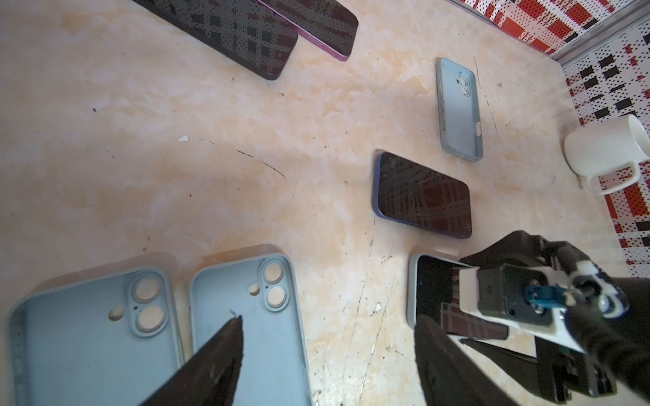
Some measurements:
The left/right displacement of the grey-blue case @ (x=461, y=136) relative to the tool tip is 19.6 cm to the right.
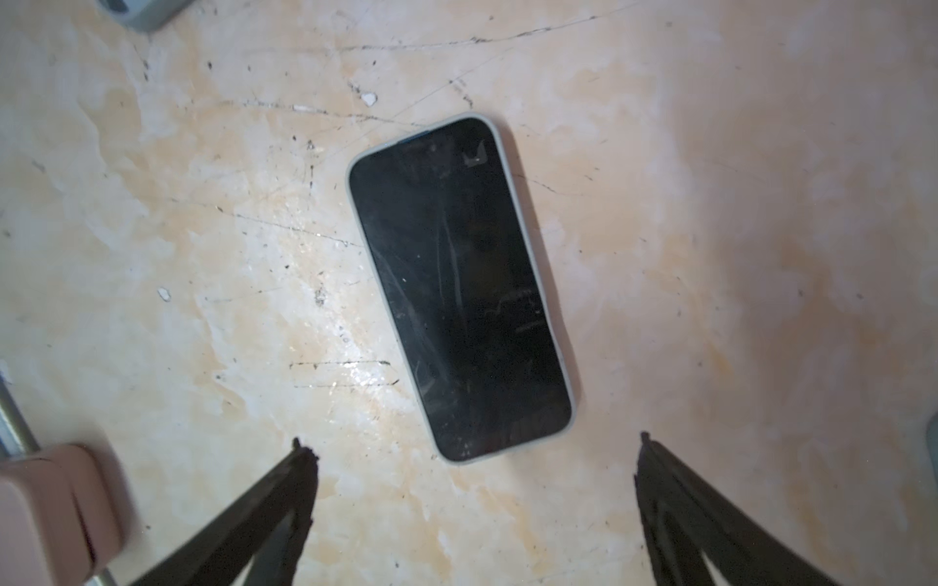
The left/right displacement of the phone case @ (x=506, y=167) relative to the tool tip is 1.6 cm to the right.
